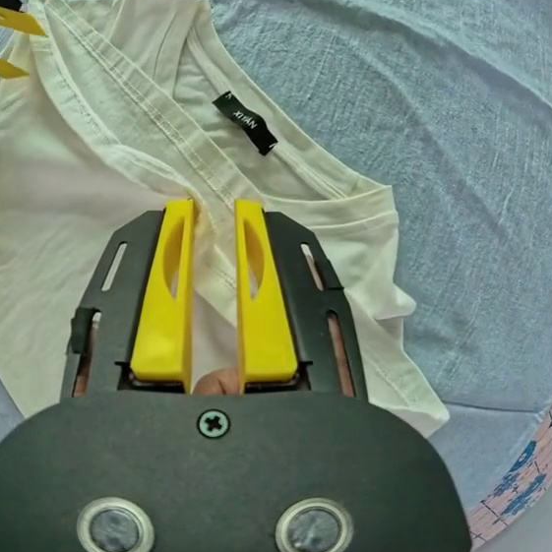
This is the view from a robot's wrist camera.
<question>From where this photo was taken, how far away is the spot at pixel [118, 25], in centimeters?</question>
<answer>It's about 17.3 cm away.</answer>
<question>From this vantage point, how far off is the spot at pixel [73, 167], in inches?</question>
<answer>Roughly 7.9 in.</answer>
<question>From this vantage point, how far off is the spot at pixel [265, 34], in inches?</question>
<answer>7.3 in or so.</answer>
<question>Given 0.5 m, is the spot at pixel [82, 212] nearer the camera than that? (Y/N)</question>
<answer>Y</answer>
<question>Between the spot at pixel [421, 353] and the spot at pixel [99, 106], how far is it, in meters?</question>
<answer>That's roughly 0.373 m.</answer>
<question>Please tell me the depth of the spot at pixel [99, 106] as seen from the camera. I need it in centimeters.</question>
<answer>That's 19.2 cm.</answer>
